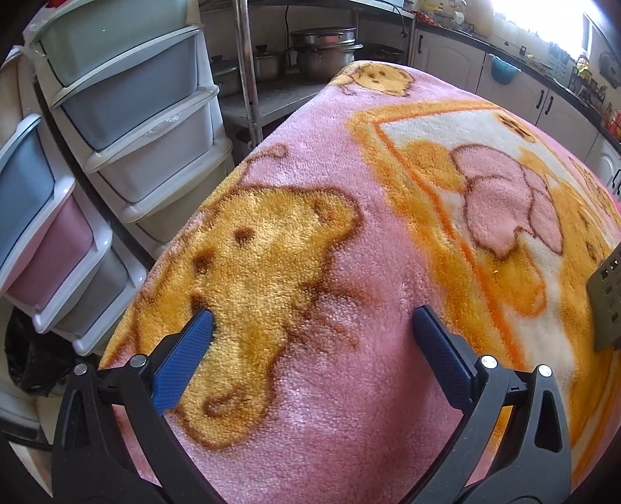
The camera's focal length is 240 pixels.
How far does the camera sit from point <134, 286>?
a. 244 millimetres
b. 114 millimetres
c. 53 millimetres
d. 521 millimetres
d.
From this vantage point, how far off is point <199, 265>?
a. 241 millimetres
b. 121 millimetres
b.
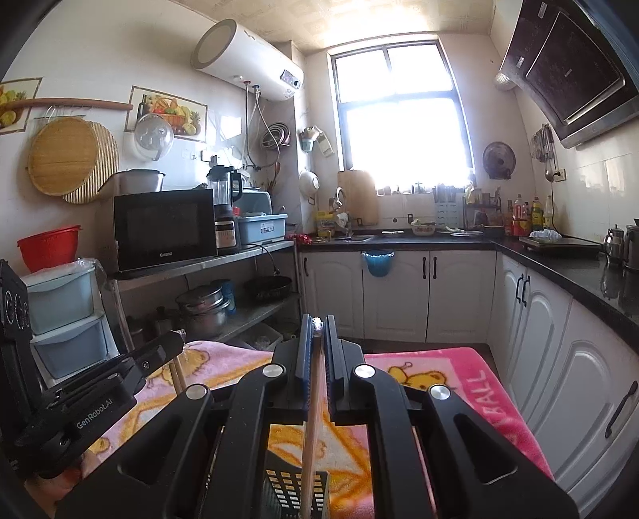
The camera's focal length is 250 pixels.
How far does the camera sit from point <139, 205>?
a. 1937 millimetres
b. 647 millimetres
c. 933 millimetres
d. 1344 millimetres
b.
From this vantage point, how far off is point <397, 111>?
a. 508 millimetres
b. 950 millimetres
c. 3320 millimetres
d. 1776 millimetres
d.
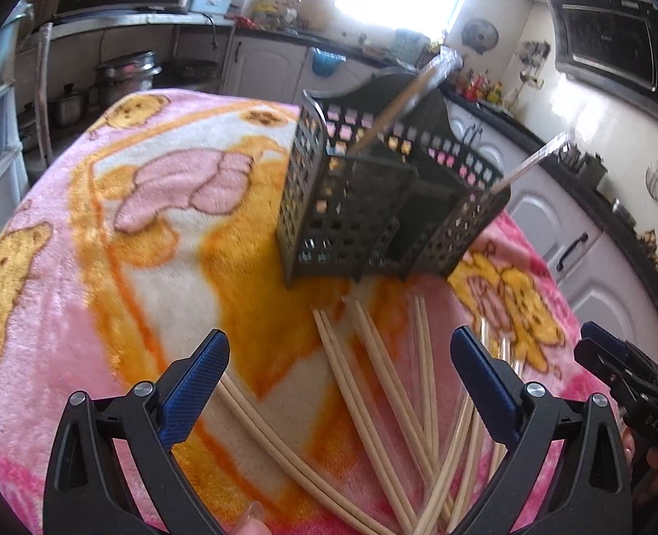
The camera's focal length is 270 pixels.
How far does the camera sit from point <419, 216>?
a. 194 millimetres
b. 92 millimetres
a.
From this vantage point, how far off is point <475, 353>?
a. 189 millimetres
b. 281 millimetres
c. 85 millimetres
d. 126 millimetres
c.
